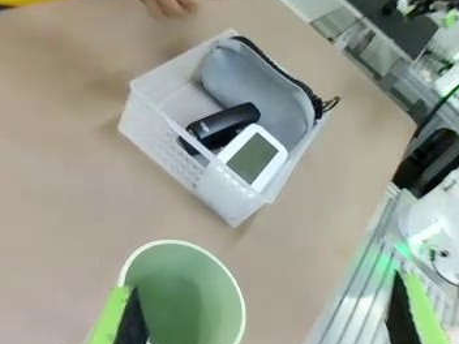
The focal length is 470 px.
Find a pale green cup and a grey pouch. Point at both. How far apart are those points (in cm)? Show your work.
Pale green cup: at (191, 295), depth ≈ 34.3 cm
Grey pouch: at (236, 73), depth ≈ 70.6 cm
Difference across the image ≈ 22.7 cm
Depth difference = 70.6 - 34.3 = 36.3 cm
Total distance = √(difference across the image² + depth difference²) = √(22.7² + 36.3²) = 42.8 cm
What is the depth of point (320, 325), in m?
0.725
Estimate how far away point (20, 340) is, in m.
0.357
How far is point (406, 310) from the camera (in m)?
0.118
